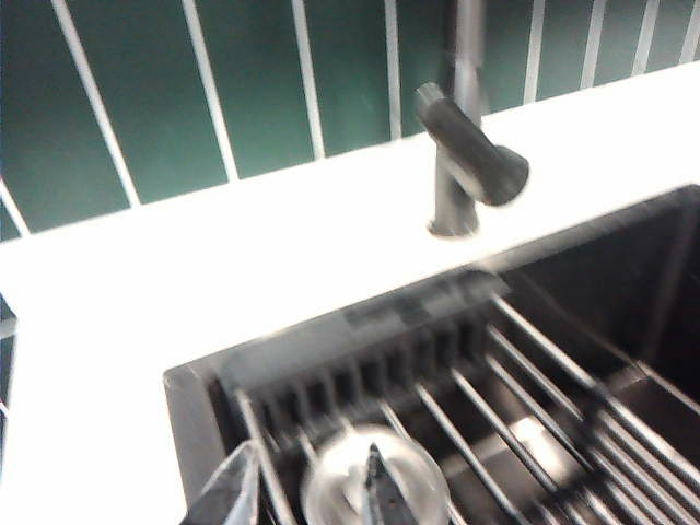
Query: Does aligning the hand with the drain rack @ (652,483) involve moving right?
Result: yes
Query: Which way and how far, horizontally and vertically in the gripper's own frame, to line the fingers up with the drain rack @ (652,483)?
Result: right: 6.6 inches / down: 6.1 inches
